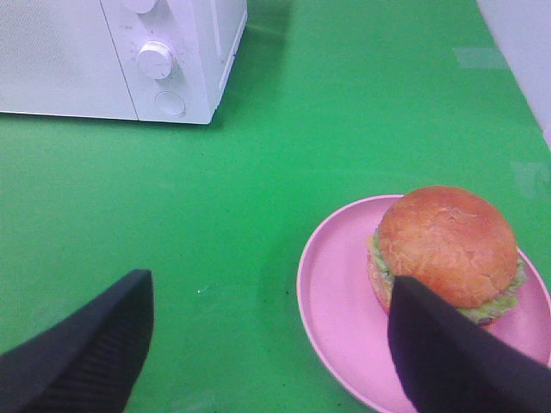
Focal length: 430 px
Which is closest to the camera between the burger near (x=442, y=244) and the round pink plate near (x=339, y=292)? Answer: The burger.
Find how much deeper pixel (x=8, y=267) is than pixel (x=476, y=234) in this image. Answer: 16.1 cm.
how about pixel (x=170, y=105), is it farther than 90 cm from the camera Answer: No.
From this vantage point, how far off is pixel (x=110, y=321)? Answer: 9.4 cm.
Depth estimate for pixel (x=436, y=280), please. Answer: 10.8 cm.
